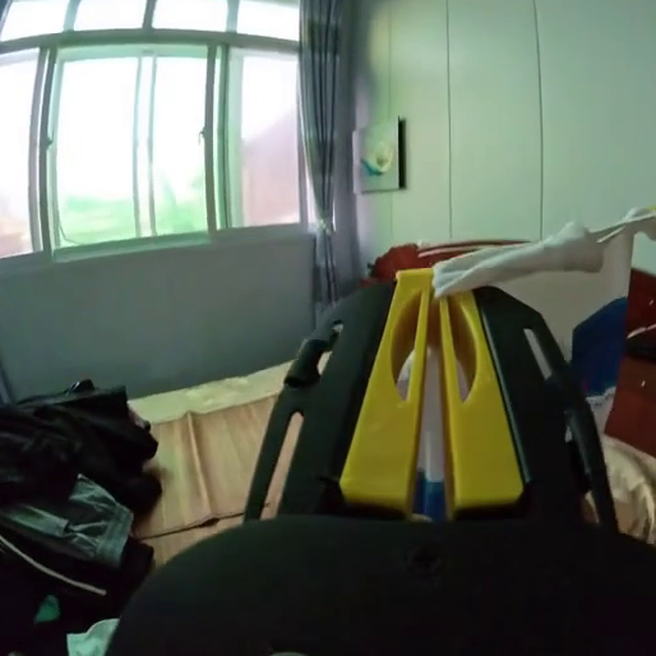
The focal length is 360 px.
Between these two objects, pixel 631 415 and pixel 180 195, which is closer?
pixel 631 415

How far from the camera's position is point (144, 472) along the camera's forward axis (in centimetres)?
187.9

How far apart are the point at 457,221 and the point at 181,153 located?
305.9cm

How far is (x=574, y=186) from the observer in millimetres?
1842

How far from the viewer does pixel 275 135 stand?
4.027 meters

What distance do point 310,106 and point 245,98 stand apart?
2.638 feet

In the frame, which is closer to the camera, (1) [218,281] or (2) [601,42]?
(2) [601,42]

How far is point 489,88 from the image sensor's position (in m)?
2.244

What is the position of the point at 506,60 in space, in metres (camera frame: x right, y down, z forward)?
(1.265, -2.074, 2.023)

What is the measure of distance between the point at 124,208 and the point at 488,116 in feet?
12.027

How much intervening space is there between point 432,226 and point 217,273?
2.333 metres

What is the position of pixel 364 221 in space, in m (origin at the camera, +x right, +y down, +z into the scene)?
(0.418, -1.307, 4.304)

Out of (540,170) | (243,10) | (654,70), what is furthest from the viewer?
(243,10)

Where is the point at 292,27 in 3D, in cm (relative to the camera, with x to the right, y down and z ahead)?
(-72.1, -376.9, 366.4)

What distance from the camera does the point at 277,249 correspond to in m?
4.189

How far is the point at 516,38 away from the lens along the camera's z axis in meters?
1.873

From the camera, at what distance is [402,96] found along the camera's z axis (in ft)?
10.512

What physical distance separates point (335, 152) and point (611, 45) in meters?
3.401

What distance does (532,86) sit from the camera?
189.4 cm

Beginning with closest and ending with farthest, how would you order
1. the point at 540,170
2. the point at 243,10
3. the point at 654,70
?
1. the point at 654,70
2. the point at 540,170
3. the point at 243,10

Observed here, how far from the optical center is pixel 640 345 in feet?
4.937

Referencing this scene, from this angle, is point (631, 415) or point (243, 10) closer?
point (631, 415)

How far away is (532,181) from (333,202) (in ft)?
8.770
